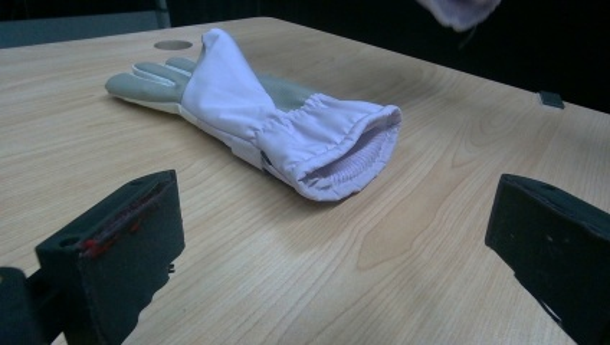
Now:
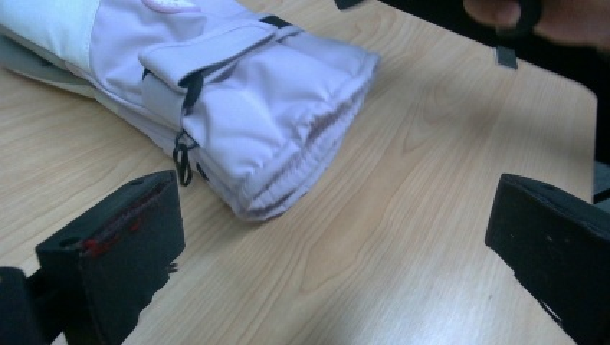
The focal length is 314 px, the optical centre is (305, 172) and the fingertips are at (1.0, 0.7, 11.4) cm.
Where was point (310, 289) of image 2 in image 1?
[365, 267]
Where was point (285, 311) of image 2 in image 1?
[342, 283]
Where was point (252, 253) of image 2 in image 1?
[310, 233]
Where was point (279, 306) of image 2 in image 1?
[336, 278]
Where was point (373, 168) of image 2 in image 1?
[423, 178]
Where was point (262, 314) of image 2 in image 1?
[320, 282]
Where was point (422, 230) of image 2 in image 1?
[477, 229]
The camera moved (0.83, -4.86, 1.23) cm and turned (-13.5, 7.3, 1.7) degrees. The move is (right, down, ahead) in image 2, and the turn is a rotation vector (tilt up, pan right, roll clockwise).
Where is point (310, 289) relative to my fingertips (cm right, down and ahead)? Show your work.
Match in image 1: (365, 267)
Lens distortion: small
With the camera's turn undone = (365, 267) rotated by (13.5, -7.3, -1.7) degrees = (324, 188)
Disparity in y = 188 − 289 = -101 px
Pixels from centre = 188 − 172 = 16 px
Depth = (focal length × move down − pixels from centre × move ahead) ÷ disparity = (314 × (-4.86) − 16 × 1.23) ÷ (-101) = (-1526.04 − 19.68) ÷ (-101) = -1545.72 ÷ (-101) = 15.3 cm
Right of the camera = (x − centre x) × depth ÷ focal length = (310 − 305) × 15.3 ÷ 314 = 0.2 cm
Down from the camera = (y − centre y) × depth ÷ focal length = (289 − 172) × 15.3 ÷ 314 = 5.7 cm
Offset = (right, down, depth) − fingertips = (0.2, 5.7, 15.3) − (1.0, 0.7, 11.4) = (-0.8, 5.0, 3.9) cm
Between the fingers? no
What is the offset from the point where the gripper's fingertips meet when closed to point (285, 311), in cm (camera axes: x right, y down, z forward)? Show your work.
Match in image 1: (342, 283)
Lens distortion: small
With the camera's turn undone = (342, 283) rotated by (13.5, -7.3, -1.7) degrees = (303, 204)
Disparity in y = 204 − 311 = -107 px
Pixels from centre = 204 − 172 = 32 px
Depth = (focal length × move down − pixels from centre × move ahead) ÷ disparity = (314 × (-4.86) − 32 × 1.23) ÷ (-107) = (-1526.04 − 39.36) ÷ (-107) = -1565.4 ÷ (-107) = 14.6 cm
Right of the camera = (x − centre x) × depth ÷ focal length = (285 − 305) × 14.6 ÷ 314 = -0.9 cm
Down from the camera = (y − centre y) × depth ÷ focal length = (311 − 172) × 14.6 ÷ 314 = 6.5 cm
Offset = (right, down, depth) − fingertips = (-0.9, 6.5, 14.6) − (1.0, 0.7, 11.4) = (-1.9, 5.8, 3.2) cm
Between the fingers? no
